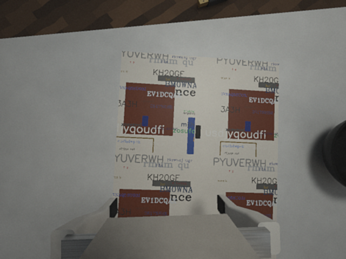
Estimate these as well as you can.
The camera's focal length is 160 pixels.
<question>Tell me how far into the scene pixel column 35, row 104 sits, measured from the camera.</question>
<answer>19.1 cm</answer>
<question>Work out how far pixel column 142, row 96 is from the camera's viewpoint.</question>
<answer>19.9 cm</answer>
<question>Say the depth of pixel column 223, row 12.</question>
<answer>21.1 cm</answer>
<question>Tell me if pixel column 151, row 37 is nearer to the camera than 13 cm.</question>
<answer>no</answer>
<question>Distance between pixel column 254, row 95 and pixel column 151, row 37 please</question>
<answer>15.6 cm</answer>
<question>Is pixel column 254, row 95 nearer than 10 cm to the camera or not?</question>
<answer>no</answer>
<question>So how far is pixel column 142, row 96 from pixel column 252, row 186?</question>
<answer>18.3 cm</answer>
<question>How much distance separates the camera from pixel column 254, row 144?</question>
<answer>20.4 cm</answer>
